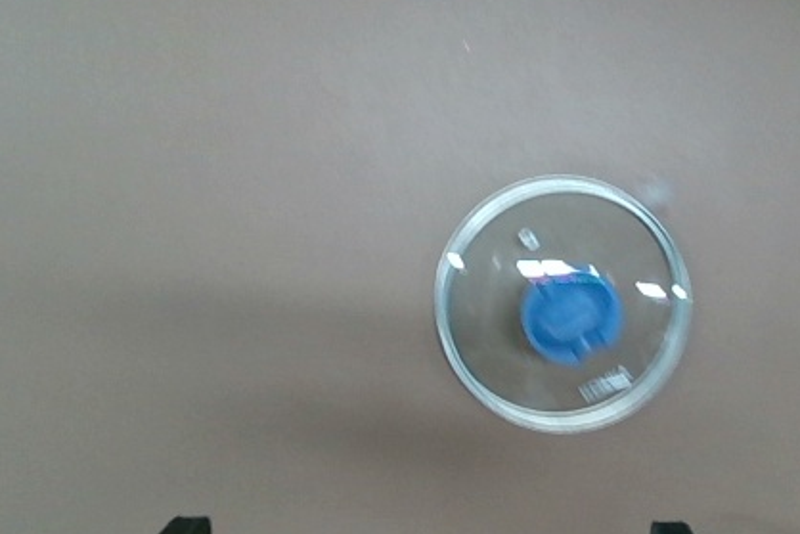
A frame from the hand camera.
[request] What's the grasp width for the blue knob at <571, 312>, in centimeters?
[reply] 6.0
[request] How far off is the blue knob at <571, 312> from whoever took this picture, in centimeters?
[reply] 45.7
